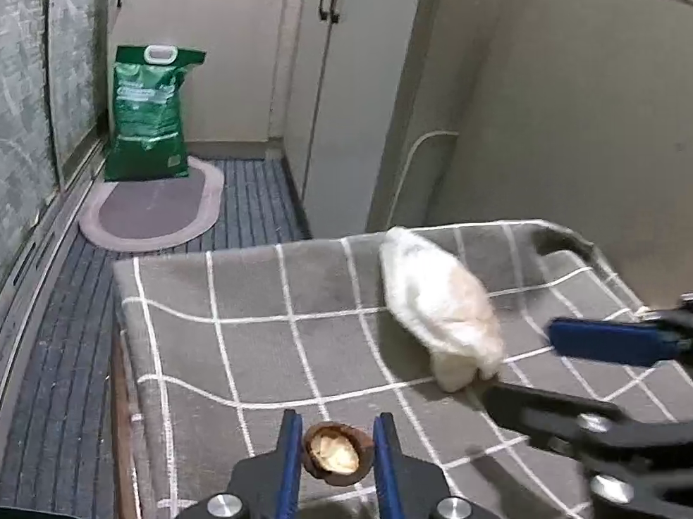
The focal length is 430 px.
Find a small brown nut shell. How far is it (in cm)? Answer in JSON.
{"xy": [326, 428], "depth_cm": 11.9}
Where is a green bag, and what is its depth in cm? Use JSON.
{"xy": [146, 148], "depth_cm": 111.2}
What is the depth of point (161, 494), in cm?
10.1
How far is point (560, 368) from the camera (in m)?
0.20
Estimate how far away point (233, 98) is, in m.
1.23
